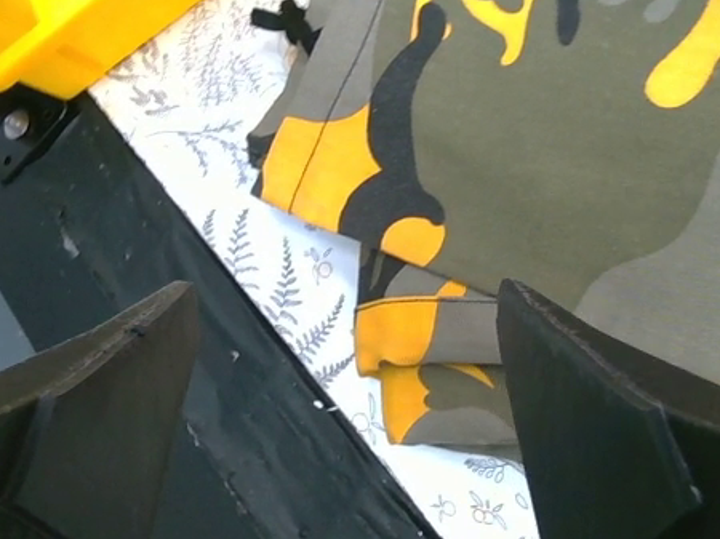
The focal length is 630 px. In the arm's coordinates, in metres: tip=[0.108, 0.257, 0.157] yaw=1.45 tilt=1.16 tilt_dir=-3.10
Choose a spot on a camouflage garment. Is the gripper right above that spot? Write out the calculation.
Camouflage garment: at (581, 90)
Where the gripper would land: (445, 331)
Error right in the picture ~ 0.058 m
Error up in the picture ~ 0.092 m
Picture right, in the arm's axes = (cos(yaw), sin(yaw)) = (cos(1.45), sin(1.45)) = (0.121, 0.993)
Picture up, in the arm's axes = (-sin(yaw), cos(yaw)) = (-0.993, 0.121)
Move = error right * picture right + error up * picture up = 0.058 * (0.121, 0.993) + 0.092 * (-0.993, 0.121) = (-0.084, 0.069) m
Target = tip + move = (0.108, 0.257) + (-0.084, 0.069) = (0.024, 0.326) m
Length of the move = sqrt((-0.084)**2 + 0.069**2) = 0.109 m
Lined up (within 0.02 m)? 0.109 >= 0.02, so no
